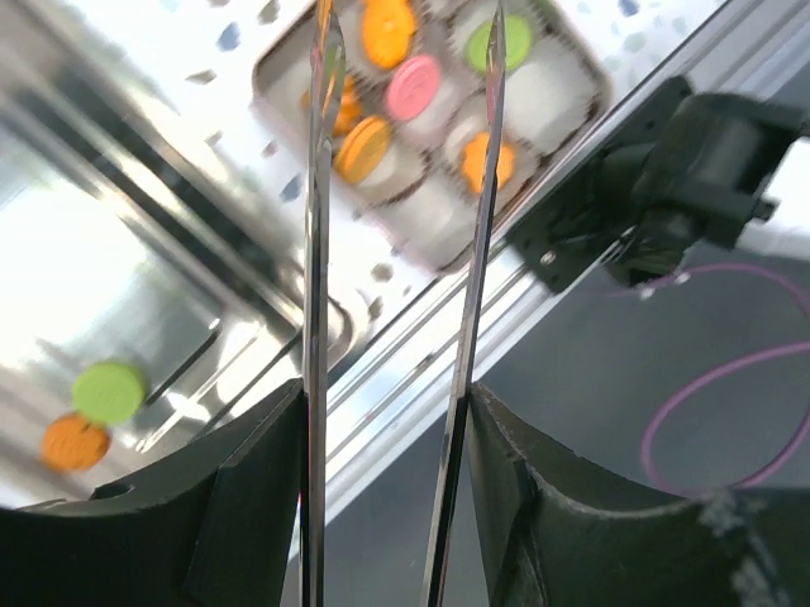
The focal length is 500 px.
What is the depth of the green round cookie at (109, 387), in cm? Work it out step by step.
Actual span ≈ 4.3 cm
Edges: (109, 362), (109, 424)
Apparent span = 424 - 362 = 62 px
Distance from the camera = focal length × actual span / apparent span = 500 × 4.3 / 62 = 34.7 cm
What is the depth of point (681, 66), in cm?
40.4
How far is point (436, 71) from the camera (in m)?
0.325
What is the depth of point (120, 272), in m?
0.333
